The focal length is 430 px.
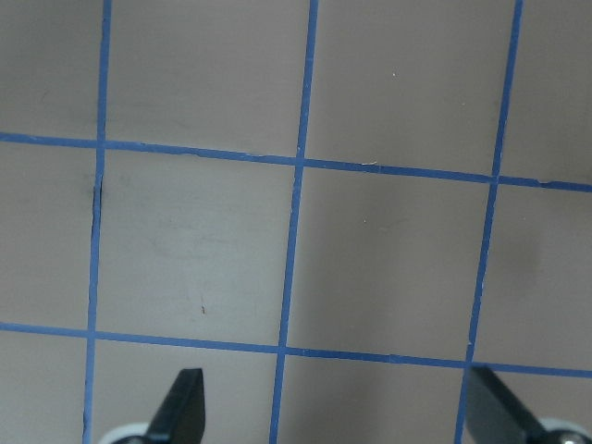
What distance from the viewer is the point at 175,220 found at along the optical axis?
52.5 centimetres

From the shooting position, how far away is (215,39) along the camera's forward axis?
1.654 ft

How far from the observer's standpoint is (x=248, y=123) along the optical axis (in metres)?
0.52

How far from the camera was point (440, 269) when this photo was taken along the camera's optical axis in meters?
0.54

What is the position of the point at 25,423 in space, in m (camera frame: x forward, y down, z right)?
(0.549, 0.261, -0.355)

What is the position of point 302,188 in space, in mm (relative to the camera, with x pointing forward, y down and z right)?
(524, -40, 3)

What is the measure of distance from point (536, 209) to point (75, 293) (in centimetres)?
58.3

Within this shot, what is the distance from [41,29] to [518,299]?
667 mm

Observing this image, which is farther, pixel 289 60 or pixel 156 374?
pixel 156 374

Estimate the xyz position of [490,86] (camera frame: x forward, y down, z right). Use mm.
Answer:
(514, -162, 229)

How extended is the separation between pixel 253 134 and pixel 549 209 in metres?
0.38

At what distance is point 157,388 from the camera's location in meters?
0.55

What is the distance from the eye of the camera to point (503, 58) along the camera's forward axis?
511 millimetres

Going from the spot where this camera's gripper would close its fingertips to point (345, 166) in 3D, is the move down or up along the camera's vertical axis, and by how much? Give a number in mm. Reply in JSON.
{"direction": "up", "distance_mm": 126}

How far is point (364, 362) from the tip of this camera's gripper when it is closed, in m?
0.41

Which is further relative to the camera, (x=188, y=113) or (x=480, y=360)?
(x=480, y=360)

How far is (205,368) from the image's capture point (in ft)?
1.79

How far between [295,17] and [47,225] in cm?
39.1

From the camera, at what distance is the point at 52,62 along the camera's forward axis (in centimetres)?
50.4

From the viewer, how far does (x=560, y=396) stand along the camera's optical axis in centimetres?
55.5

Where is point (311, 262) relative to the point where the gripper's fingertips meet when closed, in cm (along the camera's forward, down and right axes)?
(37.3, -0.7, 0.2)

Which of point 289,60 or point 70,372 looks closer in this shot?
point 289,60

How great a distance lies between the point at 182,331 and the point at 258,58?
0.35 m

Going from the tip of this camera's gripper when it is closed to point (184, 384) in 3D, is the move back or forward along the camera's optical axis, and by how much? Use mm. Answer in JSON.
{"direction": "back", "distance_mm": 29}

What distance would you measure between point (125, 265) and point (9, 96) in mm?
242
